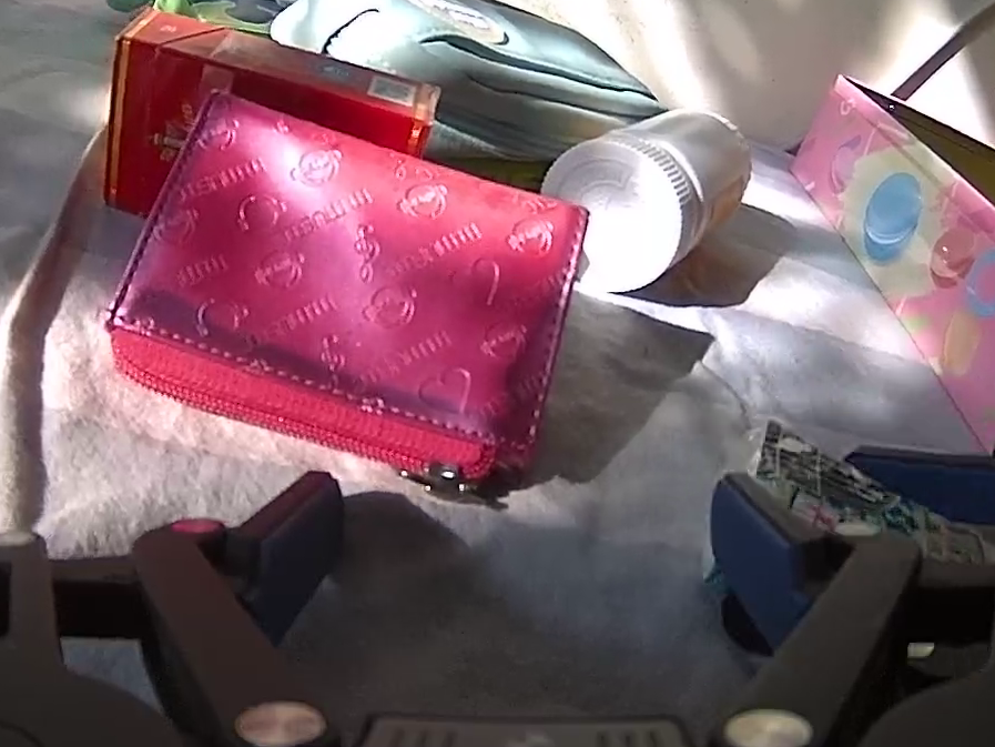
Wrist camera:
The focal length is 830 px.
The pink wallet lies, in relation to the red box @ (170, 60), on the right side of it in the image.
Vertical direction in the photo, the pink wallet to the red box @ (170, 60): up.
